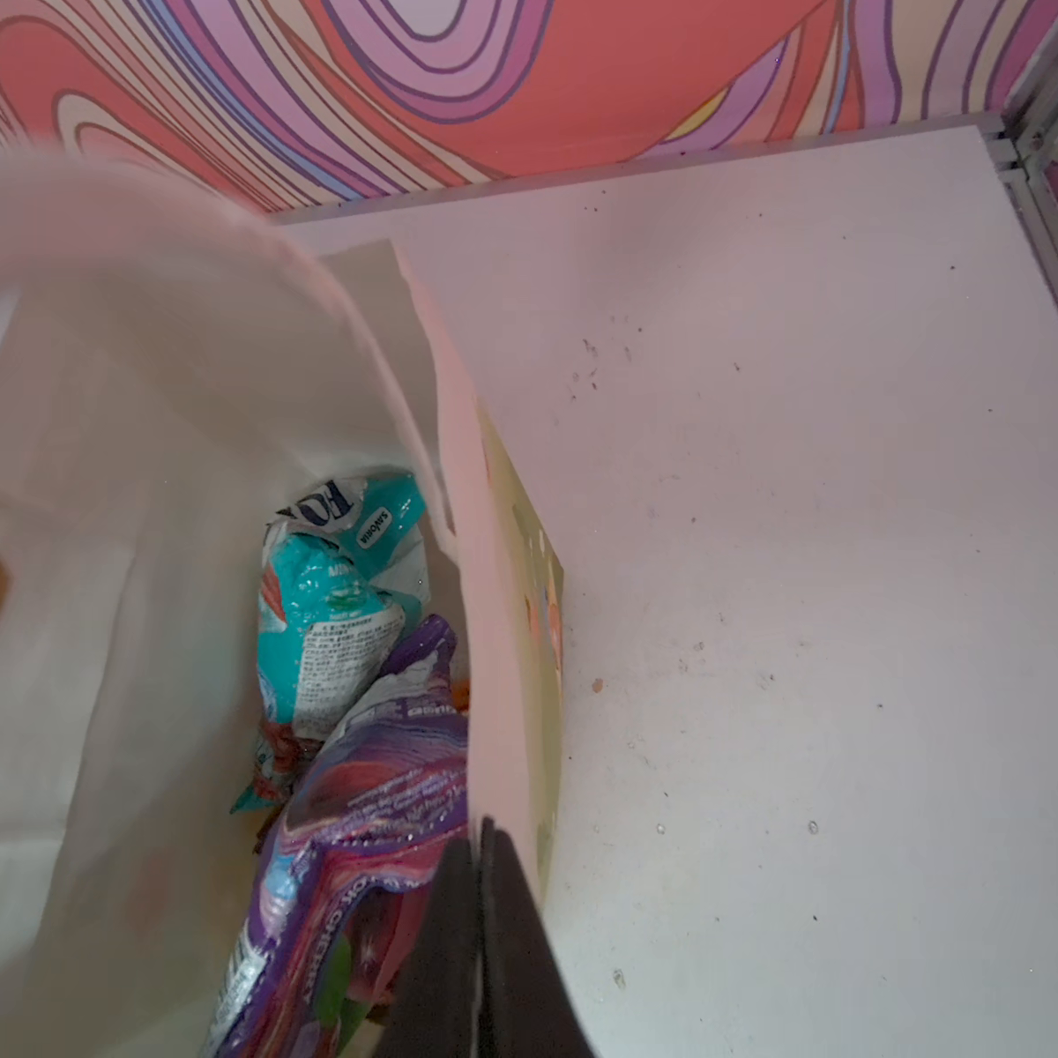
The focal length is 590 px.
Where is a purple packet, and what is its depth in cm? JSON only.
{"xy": [370, 821], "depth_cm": 17.0}
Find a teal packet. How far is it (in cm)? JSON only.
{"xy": [346, 592], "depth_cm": 23.2}
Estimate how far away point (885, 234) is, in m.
0.43
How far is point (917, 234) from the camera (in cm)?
42.3
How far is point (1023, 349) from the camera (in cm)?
38.2
